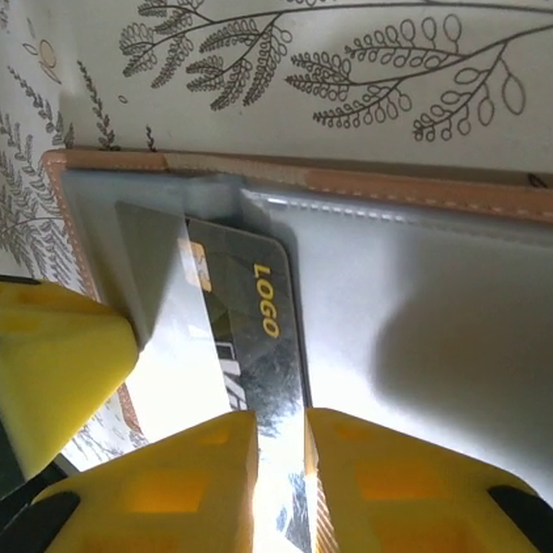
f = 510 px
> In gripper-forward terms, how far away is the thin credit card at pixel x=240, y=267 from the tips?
Roughly 1.9 centimetres ahead of the tips.
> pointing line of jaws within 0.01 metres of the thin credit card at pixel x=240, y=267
No.
